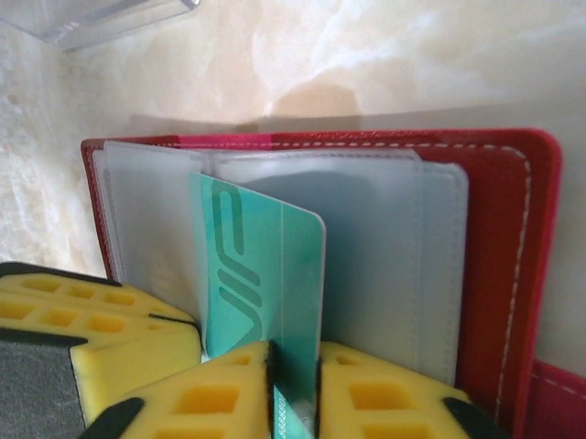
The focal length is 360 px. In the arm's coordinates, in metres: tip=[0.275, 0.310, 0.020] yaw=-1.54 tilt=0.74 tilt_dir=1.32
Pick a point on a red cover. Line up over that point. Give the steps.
Red cover: pixel (504, 256)
Where the gripper would land: (295, 359)
Error right in the image ≈ 0.042 m
Error up in the image ≈ 0.037 m
Image right, in the arm's axes = (cos(yaw), sin(yaw)) = (cos(-1.54), sin(-1.54)) = (0.031, -1.000)
Image up, in the arm's axes = (-sin(yaw), cos(yaw)) = (1.000, 0.031)
Move = error right * image right + error up * image up = 0.042 * (0.031, -1.000) + 0.037 * (1.000, 0.031) = (0.038, -0.041) m
Target = tip + move = (0.275, 0.310) + (0.038, -0.041) = (0.313, 0.269) m
Length of the move = sqrt(0.038^2 + (-0.041)^2) = 0.056 m
Lined up before the move (within 0.02 m)? 0.056 >= 0.02, so no
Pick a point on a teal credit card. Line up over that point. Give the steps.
Teal credit card: pixel (262, 265)
Where the gripper would land: (295, 359)
Error right in the image ≈ -0.005 m
Error up in the image ≈ 0.026 m
Image right, in the arm's axes = (cos(yaw), sin(yaw)) = (cos(-1.54), sin(-1.54)) = (0.031, -1.000)
Image up, in the arm's axes = (-sin(yaw), cos(yaw)) = (1.000, 0.031)
Move = error right * image right + error up * image up = -0.005 * (0.031, -1.000) + 0.026 * (1.000, 0.031) = (0.026, 0.006) m
Target = tip + move = (0.275, 0.310) + (0.026, 0.006) = (0.301, 0.316) m
Length of the move = sqrt(0.026^2 + 0.006^2) = 0.027 m
Lined up before the move (within 0.02 m)? 0.027 >= 0.02, so no
